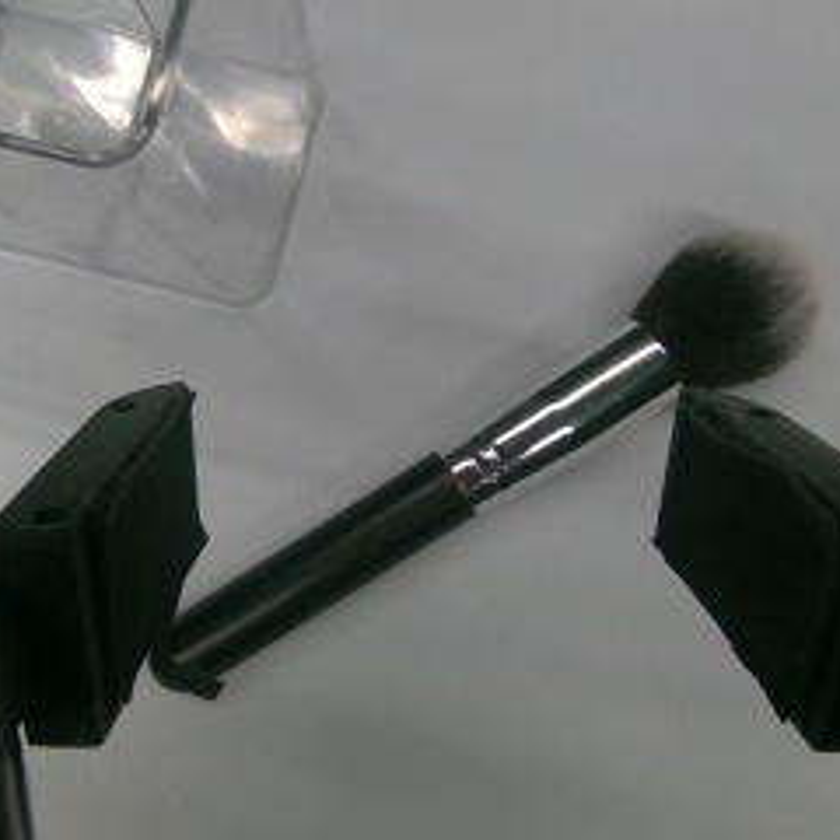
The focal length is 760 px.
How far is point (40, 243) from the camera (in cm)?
17.9
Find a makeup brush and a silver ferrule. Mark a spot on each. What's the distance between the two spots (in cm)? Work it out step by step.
Makeup brush: at (719, 323), depth ≈ 15.4 cm
Silver ferrule: at (621, 383), depth ≈ 16.0 cm
Offset across the image ≈ 2.2 cm
Depth offset = 16.0 - 15.4 = 0.6 cm
Straight-line distance = sqrt(offset across the image^2 + depth offset^2) = sqrt(2.2^2 + 0.6^2) = 2.3 cm
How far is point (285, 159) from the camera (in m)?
0.183
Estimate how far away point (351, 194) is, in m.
0.184
